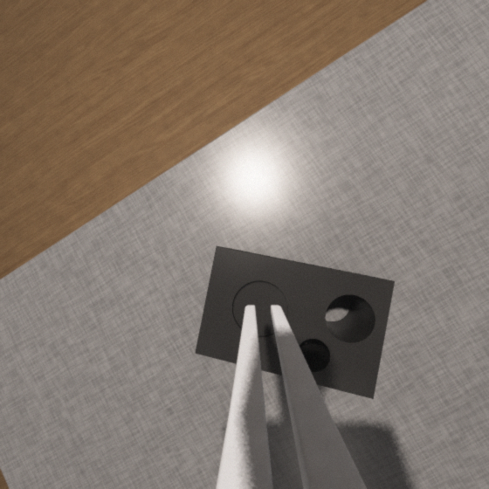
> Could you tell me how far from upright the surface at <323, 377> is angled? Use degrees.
Approximately 90°.
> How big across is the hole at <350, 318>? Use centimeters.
Approximately 3.2 cm.
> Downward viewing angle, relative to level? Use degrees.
Approximately 83°.
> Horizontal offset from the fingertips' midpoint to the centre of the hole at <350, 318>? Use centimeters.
Approximately 6.0 cm.
